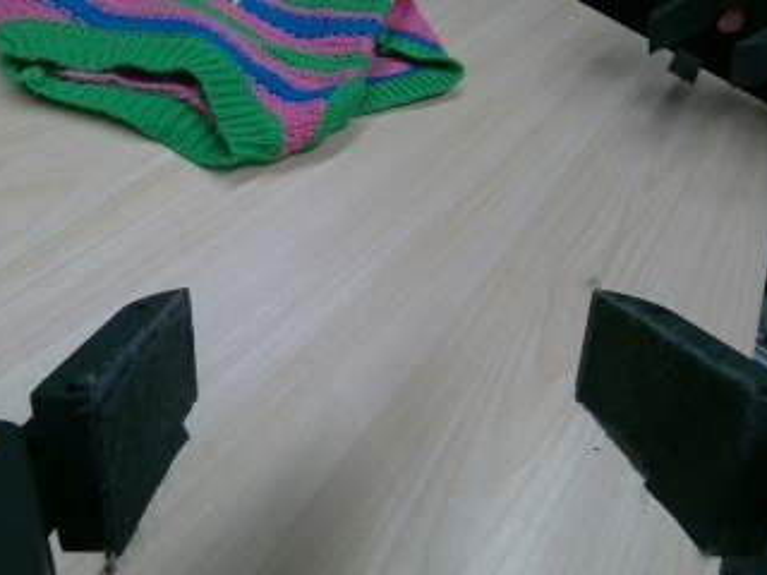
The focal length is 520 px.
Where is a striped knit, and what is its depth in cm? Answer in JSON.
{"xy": [236, 77], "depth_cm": 20.9}
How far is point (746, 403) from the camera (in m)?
0.06
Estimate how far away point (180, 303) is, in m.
0.09
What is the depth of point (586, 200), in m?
0.25
